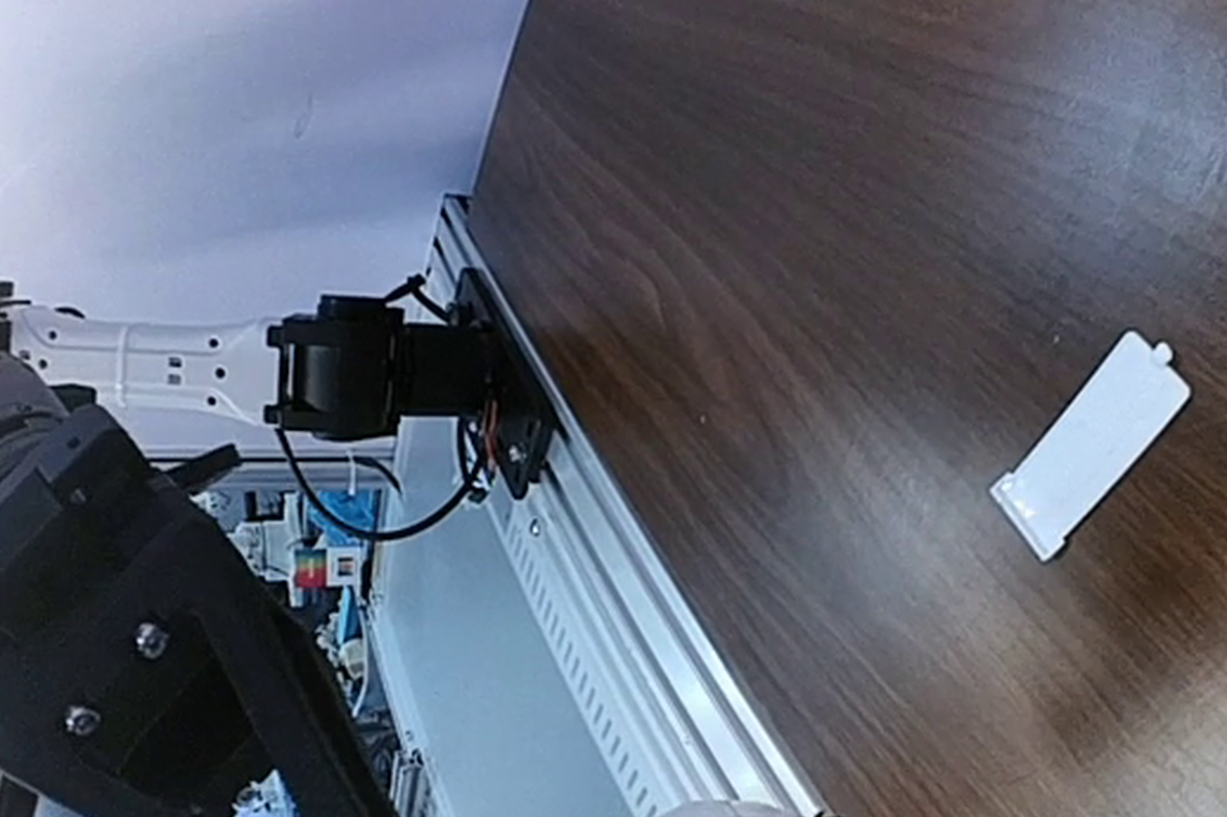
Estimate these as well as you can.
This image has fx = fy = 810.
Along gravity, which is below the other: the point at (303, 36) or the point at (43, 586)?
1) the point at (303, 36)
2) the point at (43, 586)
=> 1) the point at (303, 36)
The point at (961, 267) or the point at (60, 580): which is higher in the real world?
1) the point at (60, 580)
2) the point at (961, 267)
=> 1) the point at (60, 580)
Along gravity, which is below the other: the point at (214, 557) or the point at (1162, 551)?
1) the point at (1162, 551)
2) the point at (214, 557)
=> 1) the point at (1162, 551)
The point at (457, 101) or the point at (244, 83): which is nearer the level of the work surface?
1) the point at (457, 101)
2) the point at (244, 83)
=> 1) the point at (457, 101)
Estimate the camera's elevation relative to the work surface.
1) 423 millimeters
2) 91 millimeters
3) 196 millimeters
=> 3) 196 millimeters
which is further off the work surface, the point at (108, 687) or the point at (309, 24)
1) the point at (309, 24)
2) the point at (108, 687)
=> 2) the point at (108, 687)
